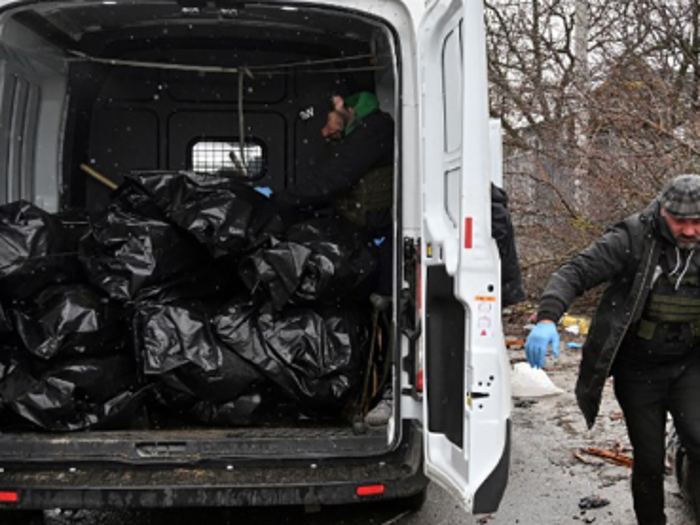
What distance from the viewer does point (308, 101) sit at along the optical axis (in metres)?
6.41

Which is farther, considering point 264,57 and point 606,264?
point 264,57

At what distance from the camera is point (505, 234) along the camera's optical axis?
17.7 ft

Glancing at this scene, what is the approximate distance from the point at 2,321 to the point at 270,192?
5.60 ft

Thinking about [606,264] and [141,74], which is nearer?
[606,264]

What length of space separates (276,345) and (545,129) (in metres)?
8.10

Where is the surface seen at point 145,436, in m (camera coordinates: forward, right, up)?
(4.23, -0.81, -0.70)

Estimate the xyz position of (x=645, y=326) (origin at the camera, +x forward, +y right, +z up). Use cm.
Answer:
(413, 120, -26)

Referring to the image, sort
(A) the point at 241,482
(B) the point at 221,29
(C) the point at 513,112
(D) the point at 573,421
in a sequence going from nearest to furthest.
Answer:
(A) the point at 241,482 → (B) the point at 221,29 → (D) the point at 573,421 → (C) the point at 513,112

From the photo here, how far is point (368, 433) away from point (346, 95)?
2.61 metres

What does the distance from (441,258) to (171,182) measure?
6.12ft

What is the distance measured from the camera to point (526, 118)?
575 inches

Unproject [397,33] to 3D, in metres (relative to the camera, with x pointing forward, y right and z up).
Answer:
(4.06, 0.19, 0.90)

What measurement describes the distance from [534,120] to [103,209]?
9.42 meters

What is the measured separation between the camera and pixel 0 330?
15.3ft

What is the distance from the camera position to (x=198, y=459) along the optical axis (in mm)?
4003

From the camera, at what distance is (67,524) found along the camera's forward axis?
16.3ft

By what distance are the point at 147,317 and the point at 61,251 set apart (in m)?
0.60

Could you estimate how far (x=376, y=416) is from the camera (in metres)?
4.52

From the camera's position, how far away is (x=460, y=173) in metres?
3.72

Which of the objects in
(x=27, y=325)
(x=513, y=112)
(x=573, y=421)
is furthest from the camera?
(x=513, y=112)

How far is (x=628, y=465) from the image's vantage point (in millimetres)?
5877
